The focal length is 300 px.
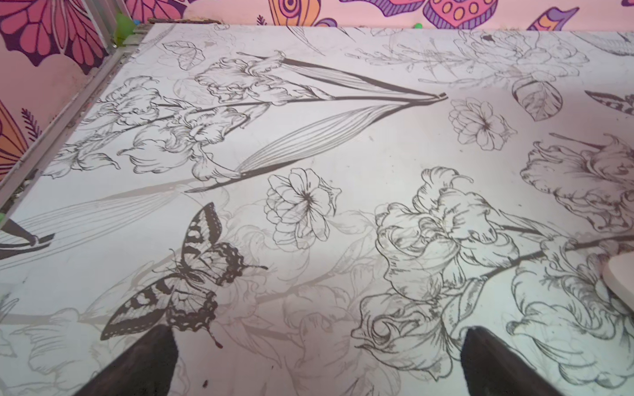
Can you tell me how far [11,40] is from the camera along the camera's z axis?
0.277 meters

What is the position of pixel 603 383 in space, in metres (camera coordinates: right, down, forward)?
(0.144, 0.087, 0.154)

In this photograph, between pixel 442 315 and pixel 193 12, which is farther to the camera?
pixel 193 12

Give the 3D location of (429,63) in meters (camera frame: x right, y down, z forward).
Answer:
(0.123, -0.139, 0.315)

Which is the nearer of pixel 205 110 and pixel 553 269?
pixel 553 269

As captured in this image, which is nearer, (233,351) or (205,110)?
(233,351)

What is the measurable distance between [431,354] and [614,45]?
16.51 inches

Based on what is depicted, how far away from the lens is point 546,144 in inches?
9.71

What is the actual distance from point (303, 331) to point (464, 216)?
0.430 ft

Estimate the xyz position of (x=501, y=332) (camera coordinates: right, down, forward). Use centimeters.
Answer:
(10.1, 6.9, 16.7)

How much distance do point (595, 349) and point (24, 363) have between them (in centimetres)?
30.0

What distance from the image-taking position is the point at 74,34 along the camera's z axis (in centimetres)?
34.8

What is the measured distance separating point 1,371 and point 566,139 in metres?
0.408

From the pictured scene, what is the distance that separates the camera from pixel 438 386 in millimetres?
154

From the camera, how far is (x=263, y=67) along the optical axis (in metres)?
0.310

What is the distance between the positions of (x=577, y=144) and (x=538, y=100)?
2.26 inches

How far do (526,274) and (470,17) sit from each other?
13.60 inches

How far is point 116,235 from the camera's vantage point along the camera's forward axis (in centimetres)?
20.0

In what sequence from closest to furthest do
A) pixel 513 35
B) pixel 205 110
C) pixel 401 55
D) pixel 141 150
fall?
pixel 141 150, pixel 205 110, pixel 401 55, pixel 513 35

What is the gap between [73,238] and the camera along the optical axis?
7.85 inches

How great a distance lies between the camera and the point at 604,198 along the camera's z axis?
21.6cm

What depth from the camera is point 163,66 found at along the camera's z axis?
0.310 metres

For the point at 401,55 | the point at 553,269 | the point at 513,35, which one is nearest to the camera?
the point at 553,269
